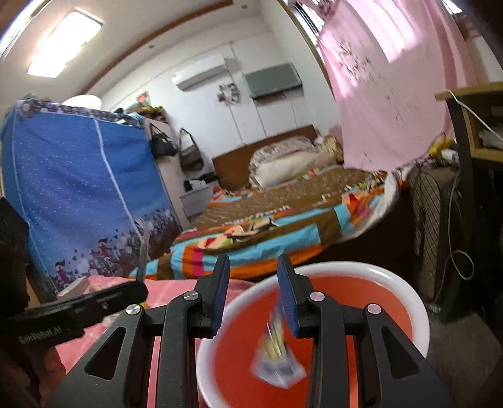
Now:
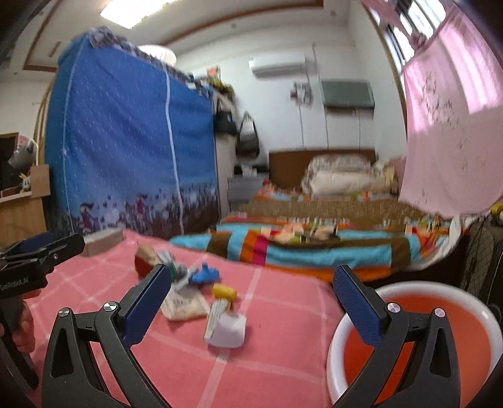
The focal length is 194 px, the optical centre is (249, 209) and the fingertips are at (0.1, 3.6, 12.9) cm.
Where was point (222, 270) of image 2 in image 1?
[150, 291]
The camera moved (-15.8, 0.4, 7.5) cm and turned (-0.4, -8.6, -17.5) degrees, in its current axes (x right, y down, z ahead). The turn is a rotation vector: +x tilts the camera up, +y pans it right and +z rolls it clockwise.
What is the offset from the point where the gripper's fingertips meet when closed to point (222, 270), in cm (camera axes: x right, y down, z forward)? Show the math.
Same point in image 1: (150, 291)
Lens distortion: too large to triangulate
Depth by eye ≈ 28.9 cm
Right of the camera ≈ -4.2 cm
Down from the camera ≈ 9.5 cm
From the fingertips = (right, down, depth) - fingertips = (-4.2, 9.5, 28.9) - (0.1, 3.6, 12.9) = (-4.3, 5.9, 16.0) cm
Between the fingers? no
